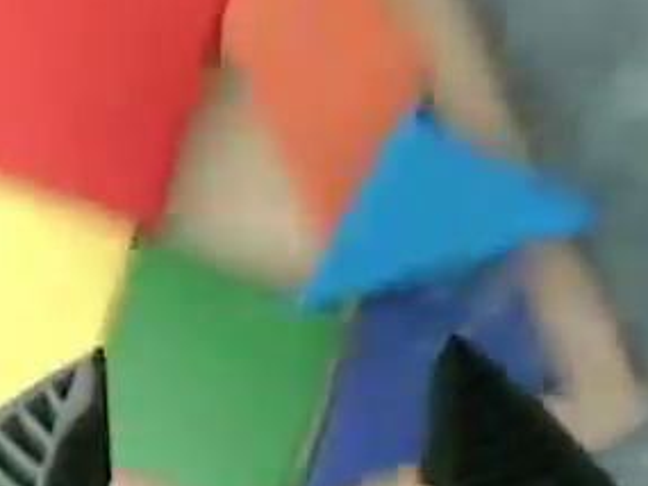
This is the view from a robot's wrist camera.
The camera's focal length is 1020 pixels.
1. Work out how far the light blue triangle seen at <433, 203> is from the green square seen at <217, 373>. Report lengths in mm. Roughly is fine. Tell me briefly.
45 millimeters or so.
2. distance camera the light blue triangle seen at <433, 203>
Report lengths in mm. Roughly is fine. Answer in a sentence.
Its depth is about 151 millimeters.
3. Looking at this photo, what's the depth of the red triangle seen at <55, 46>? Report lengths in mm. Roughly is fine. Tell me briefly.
About 162 millimeters.
